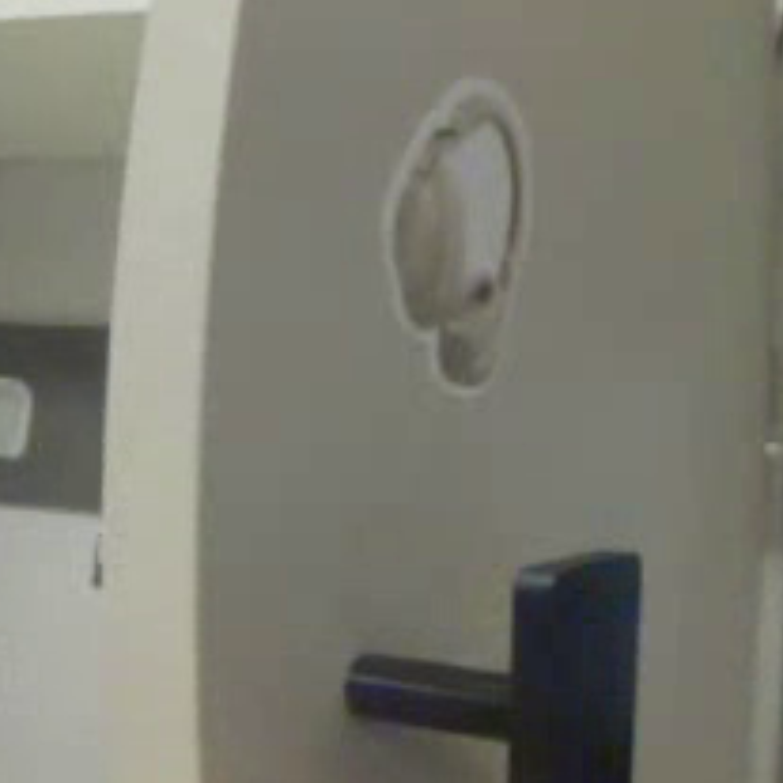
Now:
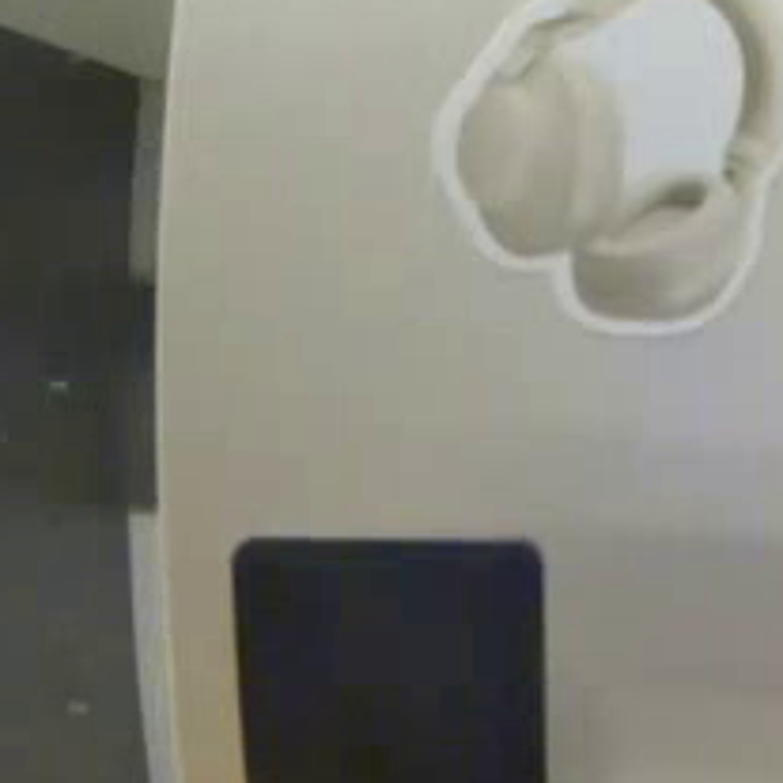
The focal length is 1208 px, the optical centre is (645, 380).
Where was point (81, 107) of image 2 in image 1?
out of view
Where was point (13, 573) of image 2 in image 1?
out of view
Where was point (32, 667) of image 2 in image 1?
out of view
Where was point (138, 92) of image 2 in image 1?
out of view
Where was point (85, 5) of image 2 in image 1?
out of view
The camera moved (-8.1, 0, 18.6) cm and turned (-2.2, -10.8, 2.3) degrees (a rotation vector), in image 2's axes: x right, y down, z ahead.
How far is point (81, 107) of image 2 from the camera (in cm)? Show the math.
Match in image 1: out of view, so can't triangulate
Estimated depth ≈ 49.1 cm
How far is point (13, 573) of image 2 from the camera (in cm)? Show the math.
Match in image 1: out of view, so can't triangulate
Estimated depth ≈ 45.0 cm
